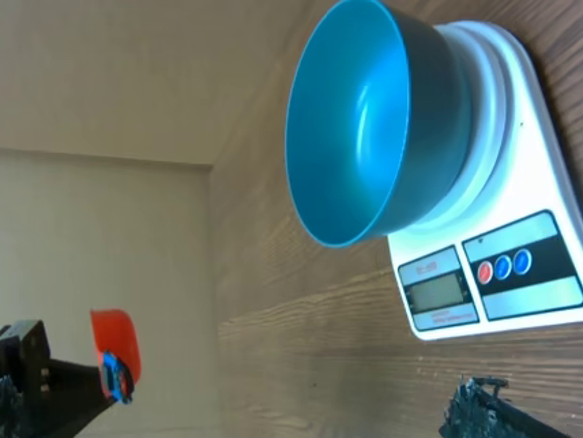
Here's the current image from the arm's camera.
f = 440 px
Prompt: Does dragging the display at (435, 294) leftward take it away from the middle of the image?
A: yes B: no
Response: B

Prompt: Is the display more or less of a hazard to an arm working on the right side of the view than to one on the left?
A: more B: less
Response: A

